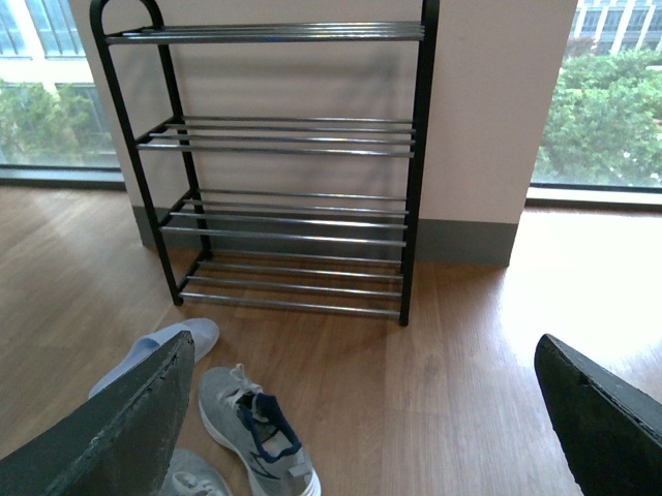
Quick one: the surface at (98, 361) or the sneaker at (253, 428), which is farther out from the camera? Tell me briefly.
=> I'd go with the surface at (98, 361).
Quick one: the surface at (242, 223) or the surface at (356, 341), which is farther out from the camera? Tell me briefly.
=> I'd go with the surface at (242, 223).
Quick one: the surface at (46, 130) or the surface at (211, 211), which is farther out from the camera? Tell me briefly.
=> I'd go with the surface at (46, 130).
